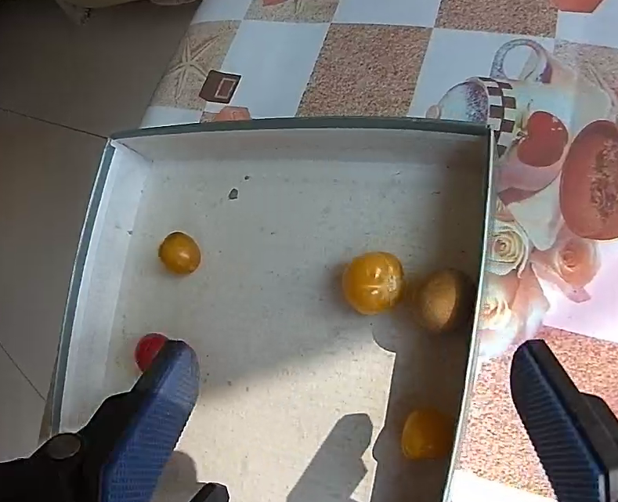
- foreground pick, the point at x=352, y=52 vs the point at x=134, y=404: the point at x=134, y=404
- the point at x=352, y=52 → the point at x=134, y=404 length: 215 mm
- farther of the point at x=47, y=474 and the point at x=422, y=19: the point at x=422, y=19
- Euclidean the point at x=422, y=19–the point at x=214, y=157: 136 mm
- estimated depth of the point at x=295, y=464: 201 mm
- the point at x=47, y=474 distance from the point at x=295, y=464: 145 mm
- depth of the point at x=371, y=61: 238 mm
